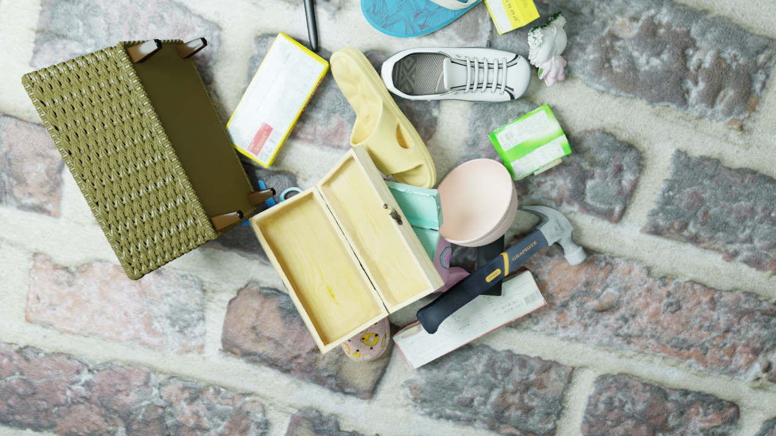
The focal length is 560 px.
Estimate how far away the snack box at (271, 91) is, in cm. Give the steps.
Edges: (306, 47), (241, 153)
Physical size across the line of sight ≈ 20.3 cm
Apparent size = sqrt((306 - 241)^2 + (153 - 47)^2) = 124 px
Depth = focal length * physical size / apparent size = 560 * 20.3 / 124 = 91.7 cm
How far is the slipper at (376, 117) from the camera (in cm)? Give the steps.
Edges: (335, 51), (426, 187)
Physical size across the line of sight ≈ 26.1 cm
Apparent size = sqrt((426 - 335)^2 + (187 - 51)^2) = 164 px
Depth = focal length * physical size / apparent size = 560 * 26.1 / 164 = 89.1 cm
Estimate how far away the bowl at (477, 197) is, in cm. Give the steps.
Edges: (475, 159), (475, 247)
Physical size across the line of sight ≈ 14.6 cm
Apparent size = 247 - 159 = 88 px
Depth = focal length * physical size / apparent size = 560 * 14.6 / 88 = 92.9 cm
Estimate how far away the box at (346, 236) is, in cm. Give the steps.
Edges: (350, 149), (432, 293)
Physical size across the line of sight ≈ 26.5 cm
Apparent size = sqrt((432 - 350)^2 + (293 - 149)^2) = 166 px
Depth = focal length * physical size / apparent size = 560 * 26.5 / 166 = 89.4 cm
